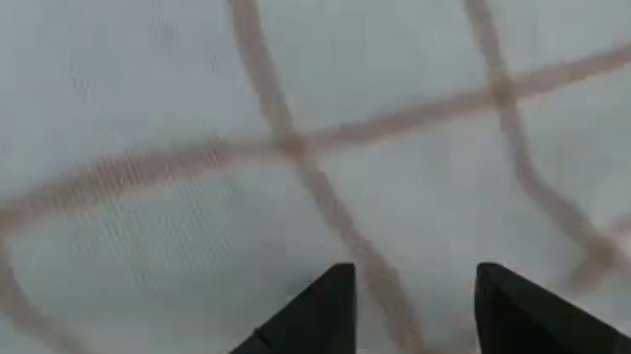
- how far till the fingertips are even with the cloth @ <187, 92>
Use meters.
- approx. 0.026 m
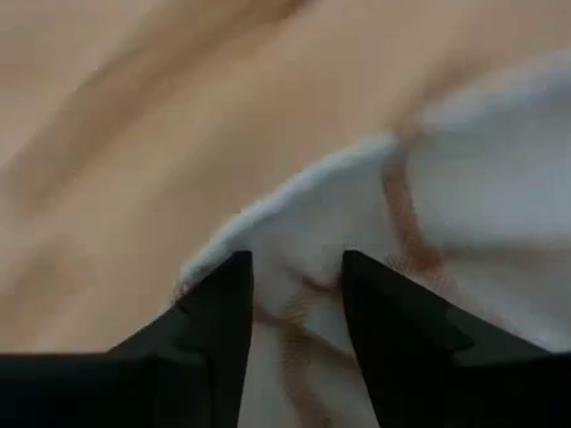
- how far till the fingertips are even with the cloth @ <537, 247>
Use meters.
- approx. 0.006 m
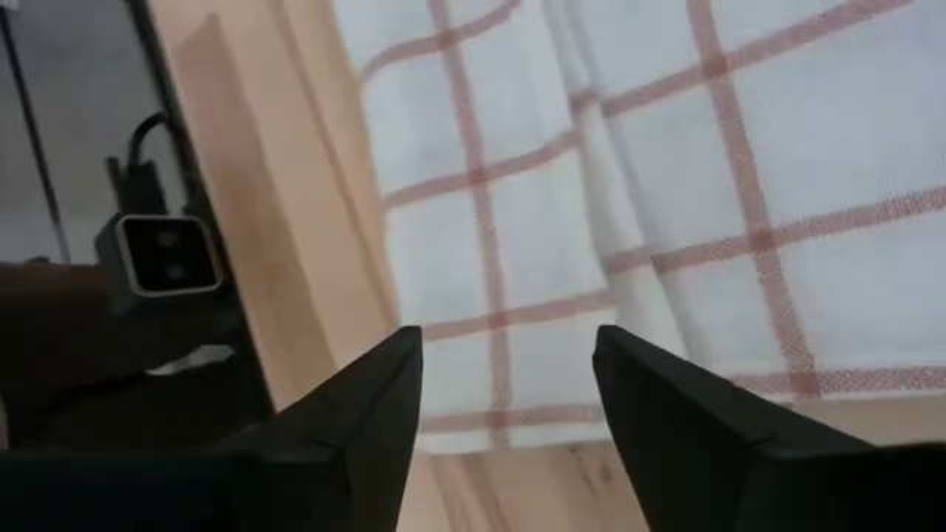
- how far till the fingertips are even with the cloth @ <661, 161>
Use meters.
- approx. 0.072 m
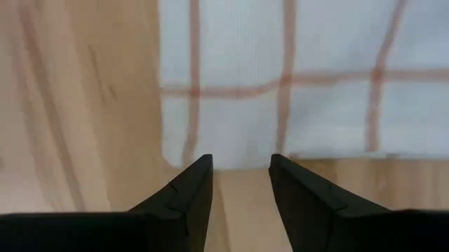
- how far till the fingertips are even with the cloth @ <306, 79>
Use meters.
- approx. 0.047 m
